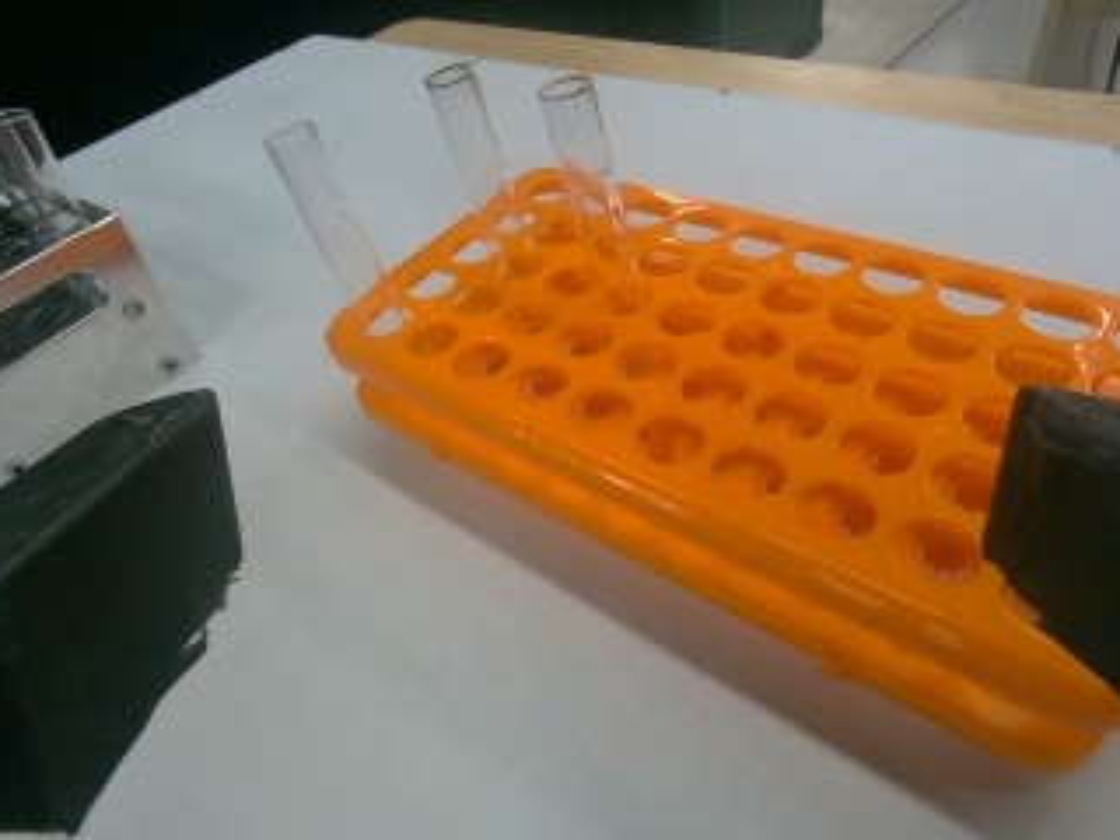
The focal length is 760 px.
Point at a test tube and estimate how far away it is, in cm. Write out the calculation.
Position in the image: (295, 148)
Opposite edges: (288, 131), (366, 288)
Size in pixels = sqrt((366 - 288)^2 + (288 - 131)^2) = 175 px
Real size ≈ 5.2 cm
Distance from the camera = focal length * real size / size in pixels = 760 * 5.2 / 175 = 22.6 cm
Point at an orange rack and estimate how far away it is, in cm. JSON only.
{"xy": [750, 425], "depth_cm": 19.5}
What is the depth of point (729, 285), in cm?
24.6
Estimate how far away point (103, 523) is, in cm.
6.4
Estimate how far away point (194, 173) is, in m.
0.483
